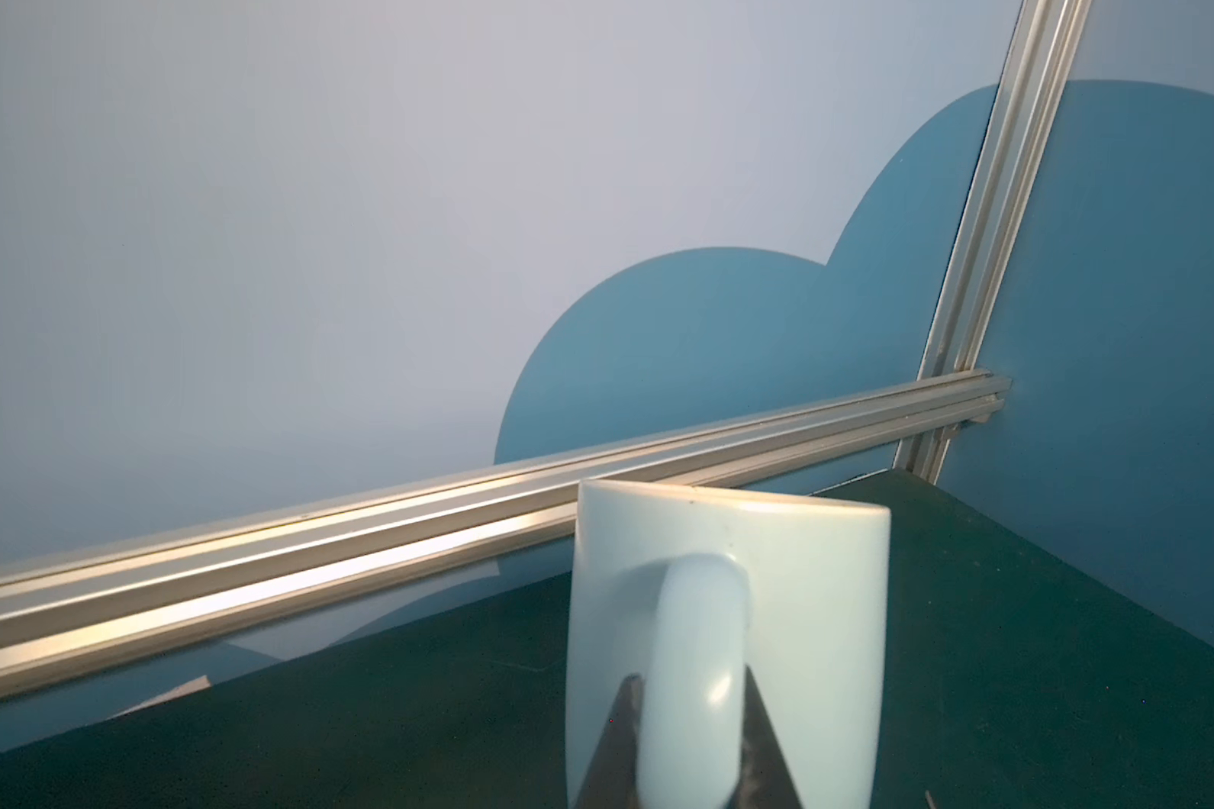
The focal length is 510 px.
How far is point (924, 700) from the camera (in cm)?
27.2
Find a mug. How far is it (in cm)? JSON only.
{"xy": [786, 601], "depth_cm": 9.6}
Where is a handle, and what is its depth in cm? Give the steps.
Location: (689, 756)
Endpoints: (645, 679), (743, 686)
Span in pixels = √((743 - 645)² + (686 - 679)²) = 98 px
Actual span ≈ 1.3 cm
Distance from the camera = focal length × actual span / span in pixels = 510 × 1.3 / 98 = 6.8 cm
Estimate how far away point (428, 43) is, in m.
0.206
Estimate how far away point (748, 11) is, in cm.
27.3
